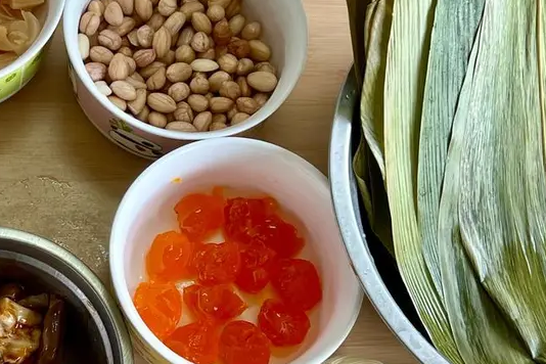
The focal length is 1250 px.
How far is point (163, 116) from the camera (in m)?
0.664
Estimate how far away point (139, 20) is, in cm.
68.8
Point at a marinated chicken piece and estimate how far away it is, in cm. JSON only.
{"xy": [51, 333], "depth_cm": 61.9}
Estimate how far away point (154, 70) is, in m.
0.675
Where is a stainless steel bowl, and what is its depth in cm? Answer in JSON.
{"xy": [80, 353], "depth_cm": 63.5}
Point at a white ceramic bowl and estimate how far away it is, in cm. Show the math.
Pixel: (240, 180)
Edge pixels: (150, 166), (338, 346)
Size in pixels = √((338 − 150)² + (346 − 166)²) = 260 px
True size ≈ 13.3 cm
Distance = focal length × true size / size in pixels = 1250 × 13.3 / 260 = 63.9 cm
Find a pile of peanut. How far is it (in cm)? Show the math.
Pixel: (177, 53)
Edge pixels: (81, 18), (273, 88)
Size in pixels = √((273 − 81)² + (88 − 18)²) = 204 px
True size ≈ 11.1 cm
Distance = focal length × true size / size in pixels = 1250 × 11.1 / 204 = 68.0 cm
